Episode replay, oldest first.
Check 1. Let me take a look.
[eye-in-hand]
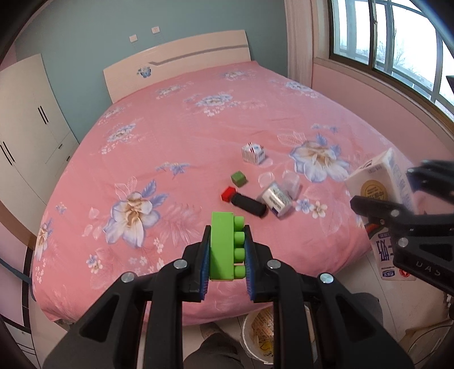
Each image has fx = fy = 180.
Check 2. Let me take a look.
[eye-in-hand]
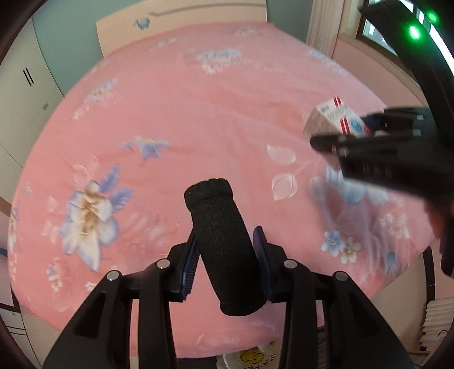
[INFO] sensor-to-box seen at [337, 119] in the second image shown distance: 12.5 cm
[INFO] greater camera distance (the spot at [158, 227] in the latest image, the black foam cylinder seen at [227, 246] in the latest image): The spot at [158, 227] in the latest image
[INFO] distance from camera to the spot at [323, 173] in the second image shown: 30.4 cm
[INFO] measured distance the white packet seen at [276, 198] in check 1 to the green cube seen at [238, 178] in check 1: 13.6 cm
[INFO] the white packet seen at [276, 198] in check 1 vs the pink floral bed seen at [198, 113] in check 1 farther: The pink floral bed
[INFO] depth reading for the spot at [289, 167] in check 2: 31.6 cm
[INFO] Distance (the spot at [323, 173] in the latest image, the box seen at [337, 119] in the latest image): 20.1 cm
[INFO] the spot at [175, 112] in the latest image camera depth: 41.2 cm
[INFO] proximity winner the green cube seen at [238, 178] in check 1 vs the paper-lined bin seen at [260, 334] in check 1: The green cube
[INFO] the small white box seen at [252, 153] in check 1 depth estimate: 49.8 cm
